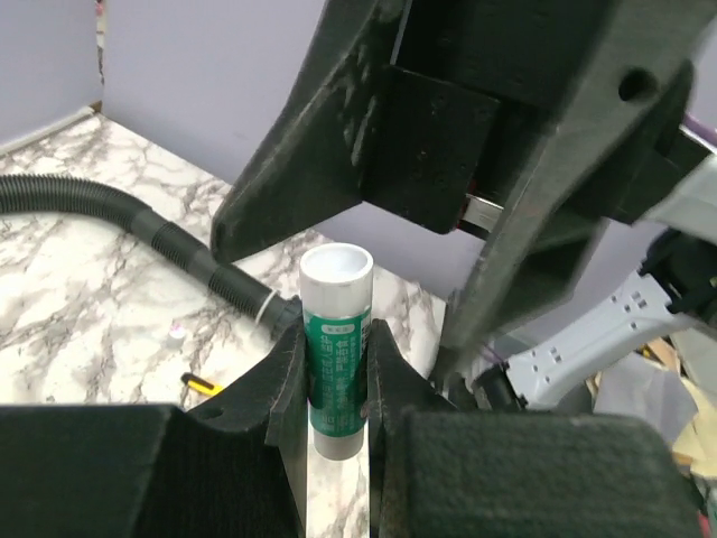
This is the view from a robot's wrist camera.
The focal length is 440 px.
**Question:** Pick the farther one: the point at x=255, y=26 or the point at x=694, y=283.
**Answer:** point at x=255, y=26

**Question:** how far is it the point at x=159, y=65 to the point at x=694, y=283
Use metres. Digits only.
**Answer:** 0.809

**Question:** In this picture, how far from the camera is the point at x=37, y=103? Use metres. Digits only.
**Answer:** 0.665

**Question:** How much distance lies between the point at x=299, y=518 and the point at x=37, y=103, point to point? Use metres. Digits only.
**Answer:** 0.827

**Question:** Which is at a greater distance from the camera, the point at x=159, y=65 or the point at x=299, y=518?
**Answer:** point at x=159, y=65

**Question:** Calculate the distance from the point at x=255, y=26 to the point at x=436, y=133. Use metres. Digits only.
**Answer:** 0.626

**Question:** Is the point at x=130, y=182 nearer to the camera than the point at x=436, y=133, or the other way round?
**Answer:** point at x=436, y=133

